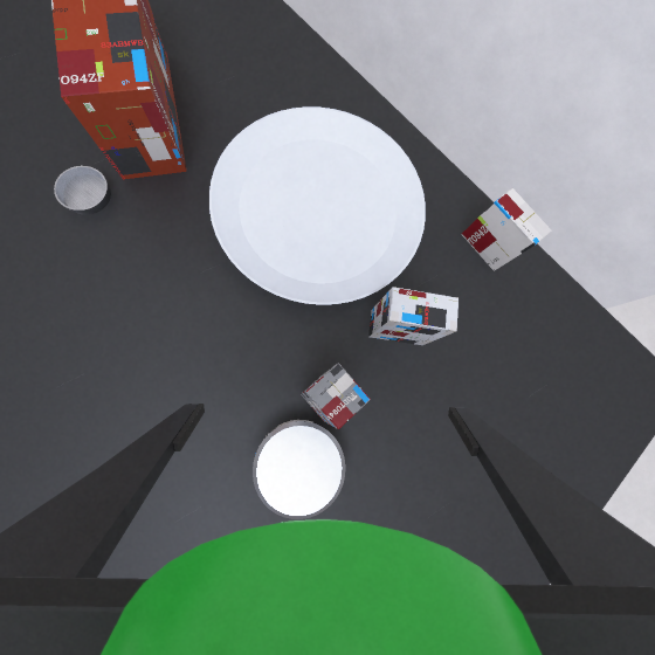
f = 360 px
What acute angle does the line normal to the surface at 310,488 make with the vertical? 0°
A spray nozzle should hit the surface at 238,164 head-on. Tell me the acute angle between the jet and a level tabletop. 57°
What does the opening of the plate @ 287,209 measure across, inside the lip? 233 mm
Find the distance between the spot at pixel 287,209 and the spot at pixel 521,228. 246 mm
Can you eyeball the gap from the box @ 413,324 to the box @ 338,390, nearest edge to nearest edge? 63 mm
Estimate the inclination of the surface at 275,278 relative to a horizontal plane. 32°
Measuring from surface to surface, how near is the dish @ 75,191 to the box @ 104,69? 14 mm
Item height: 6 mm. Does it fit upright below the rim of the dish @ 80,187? yes
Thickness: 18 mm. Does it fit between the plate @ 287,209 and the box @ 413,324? no
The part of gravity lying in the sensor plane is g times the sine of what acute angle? 13°
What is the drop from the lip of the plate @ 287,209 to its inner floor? 18 mm
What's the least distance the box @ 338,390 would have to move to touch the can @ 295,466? 5 mm
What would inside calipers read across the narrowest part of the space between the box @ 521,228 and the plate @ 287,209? 53 mm
